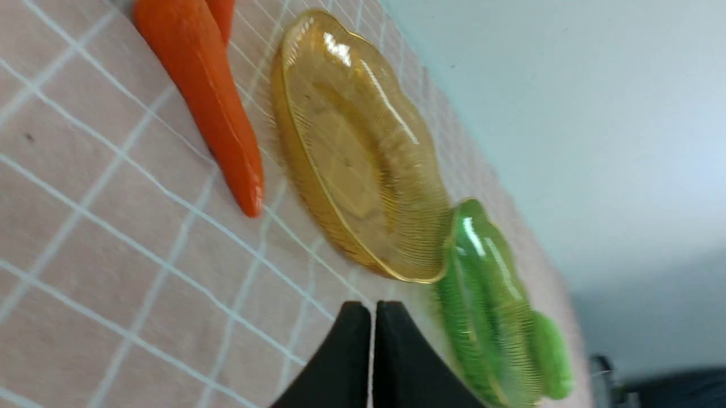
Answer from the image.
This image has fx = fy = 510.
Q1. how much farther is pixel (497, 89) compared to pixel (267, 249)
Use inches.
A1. 21.3

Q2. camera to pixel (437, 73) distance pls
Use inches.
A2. 32.4

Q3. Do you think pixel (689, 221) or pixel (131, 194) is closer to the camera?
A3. pixel (131, 194)

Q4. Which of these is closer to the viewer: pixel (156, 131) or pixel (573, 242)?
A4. pixel (156, 131)

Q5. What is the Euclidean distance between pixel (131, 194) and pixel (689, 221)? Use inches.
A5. 39.9

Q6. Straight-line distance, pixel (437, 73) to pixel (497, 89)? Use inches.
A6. 4.1

